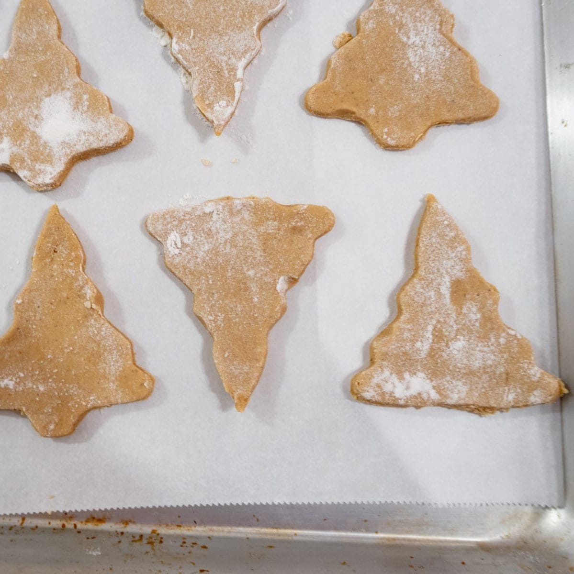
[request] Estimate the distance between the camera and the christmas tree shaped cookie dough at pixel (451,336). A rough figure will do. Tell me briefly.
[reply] Maybe 29 centimetres.
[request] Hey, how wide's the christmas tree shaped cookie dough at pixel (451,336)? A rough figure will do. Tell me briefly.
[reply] Probably around 9 centimetres.
